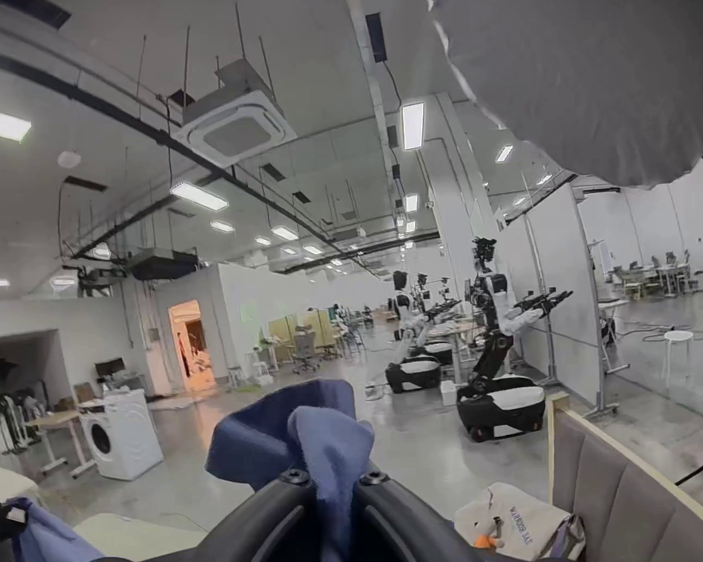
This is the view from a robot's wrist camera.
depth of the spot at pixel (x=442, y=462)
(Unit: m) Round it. 1.9 meters
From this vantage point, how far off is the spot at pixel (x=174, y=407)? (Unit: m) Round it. 5.0 meters
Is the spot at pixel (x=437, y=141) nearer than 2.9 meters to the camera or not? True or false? false
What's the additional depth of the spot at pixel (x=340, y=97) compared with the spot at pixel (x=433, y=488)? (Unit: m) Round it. 3.8 meters
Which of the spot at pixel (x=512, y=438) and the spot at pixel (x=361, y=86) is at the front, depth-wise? the spot at pixel (x=512, y=438)
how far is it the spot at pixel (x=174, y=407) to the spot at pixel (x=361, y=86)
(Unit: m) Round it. 7.1 meters
